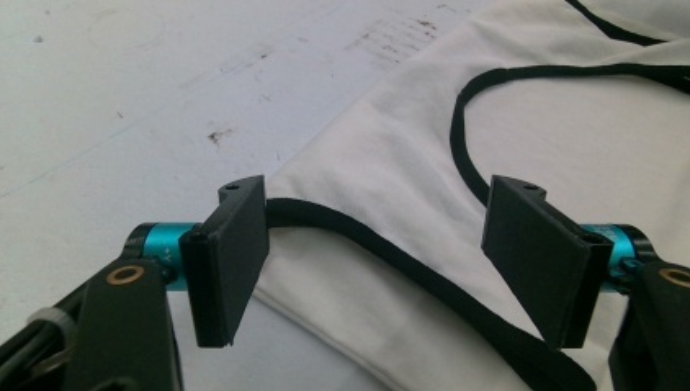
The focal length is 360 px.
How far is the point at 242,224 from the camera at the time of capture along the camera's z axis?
8.6cm

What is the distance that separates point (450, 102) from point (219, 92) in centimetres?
14.2

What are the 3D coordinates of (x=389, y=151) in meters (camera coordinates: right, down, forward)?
(0.025, -0.024, 0.196)

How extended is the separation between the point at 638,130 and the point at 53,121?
13.54 inches

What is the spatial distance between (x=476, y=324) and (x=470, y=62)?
0.180 m

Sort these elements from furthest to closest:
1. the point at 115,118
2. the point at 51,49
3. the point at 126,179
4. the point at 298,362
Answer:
the point at 51,49
the point at 115,118
the point at 126,179
the point at 298,362

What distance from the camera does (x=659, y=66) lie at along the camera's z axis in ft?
0.799

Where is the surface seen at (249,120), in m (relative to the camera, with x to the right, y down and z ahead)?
(-0.055, -0.043, 0.204)

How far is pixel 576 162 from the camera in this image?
0.654ft

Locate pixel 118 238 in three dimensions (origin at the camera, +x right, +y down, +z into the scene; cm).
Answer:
(-10.2, 1.9, 15.9)

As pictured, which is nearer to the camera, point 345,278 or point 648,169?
point 345,278

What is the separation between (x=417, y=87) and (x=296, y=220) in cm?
12.2

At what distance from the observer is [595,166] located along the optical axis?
0.652 ft

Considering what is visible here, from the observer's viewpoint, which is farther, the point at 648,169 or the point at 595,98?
the point at 595,98

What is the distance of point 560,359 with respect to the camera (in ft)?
0.393

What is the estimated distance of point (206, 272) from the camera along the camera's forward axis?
7.1cm

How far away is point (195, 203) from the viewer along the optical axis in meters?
0.172

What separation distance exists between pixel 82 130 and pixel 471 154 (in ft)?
0.706

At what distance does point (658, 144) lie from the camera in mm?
211

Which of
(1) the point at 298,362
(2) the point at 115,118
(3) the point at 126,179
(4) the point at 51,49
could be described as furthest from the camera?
(4) the point at 51,49

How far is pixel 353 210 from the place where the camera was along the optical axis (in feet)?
0.570

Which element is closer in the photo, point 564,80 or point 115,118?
point 115,118

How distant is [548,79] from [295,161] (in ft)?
0.602
